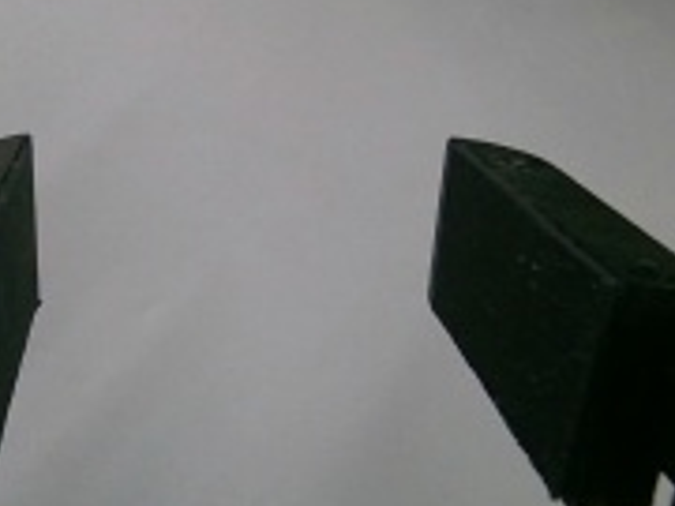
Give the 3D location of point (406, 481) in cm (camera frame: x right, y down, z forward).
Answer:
(1.4, 5.0, 19.2)

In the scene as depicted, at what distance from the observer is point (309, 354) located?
195 mm

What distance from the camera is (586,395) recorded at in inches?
3.24

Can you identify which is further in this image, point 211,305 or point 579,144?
point 579,144

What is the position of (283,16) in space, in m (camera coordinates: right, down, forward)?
(-0.016, -0.070, 0.238)

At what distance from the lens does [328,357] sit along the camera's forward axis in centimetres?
19.7

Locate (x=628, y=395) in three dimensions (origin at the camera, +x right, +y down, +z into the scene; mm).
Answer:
(25, 13, 82)

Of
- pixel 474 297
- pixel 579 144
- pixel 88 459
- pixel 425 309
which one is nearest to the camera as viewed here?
pixel 474 297

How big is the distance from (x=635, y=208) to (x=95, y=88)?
15.9 cm

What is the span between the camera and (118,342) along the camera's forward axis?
17.7cm

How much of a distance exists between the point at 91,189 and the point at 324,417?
0.249ft

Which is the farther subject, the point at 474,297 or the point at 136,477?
the point at 136,477

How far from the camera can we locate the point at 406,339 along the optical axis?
0.208 m

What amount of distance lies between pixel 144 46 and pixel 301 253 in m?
0.071

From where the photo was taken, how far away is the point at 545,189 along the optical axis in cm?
9.5

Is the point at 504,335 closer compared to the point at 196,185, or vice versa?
the point at 504,335

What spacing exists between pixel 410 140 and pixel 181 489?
117mm

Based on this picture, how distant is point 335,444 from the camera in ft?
0.619

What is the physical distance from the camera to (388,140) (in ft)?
0.766

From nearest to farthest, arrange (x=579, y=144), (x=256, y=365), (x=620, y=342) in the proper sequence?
(x=620, y=342), (x=256, y=365), (x=579, y=144)

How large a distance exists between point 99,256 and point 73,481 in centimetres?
5.1

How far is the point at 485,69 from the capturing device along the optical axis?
0.857ft

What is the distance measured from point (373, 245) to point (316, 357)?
0.118 ft
